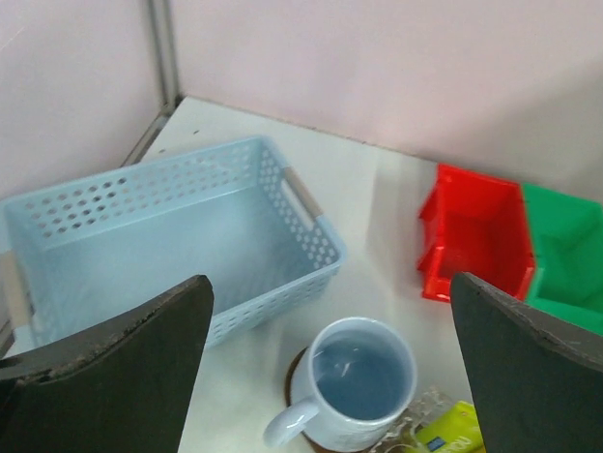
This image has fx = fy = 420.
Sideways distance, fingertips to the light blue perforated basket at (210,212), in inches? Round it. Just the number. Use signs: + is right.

-6

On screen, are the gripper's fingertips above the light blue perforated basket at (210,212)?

no

